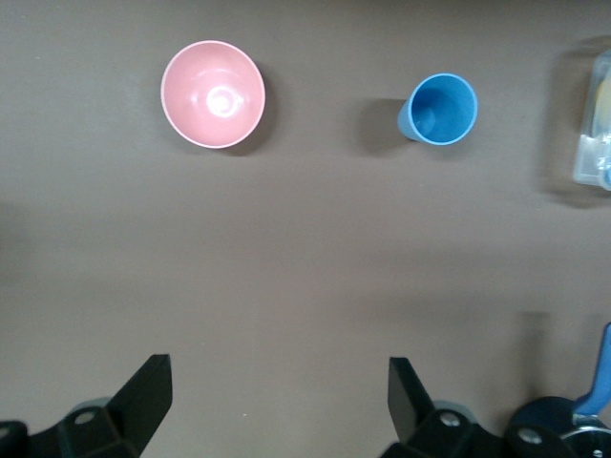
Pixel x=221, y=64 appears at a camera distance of 50.2 cm.
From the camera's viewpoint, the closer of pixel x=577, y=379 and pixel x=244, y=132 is pixel x=244, y=132.
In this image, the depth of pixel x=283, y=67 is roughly 52.7 cm.
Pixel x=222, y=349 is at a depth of 59.9 cm.
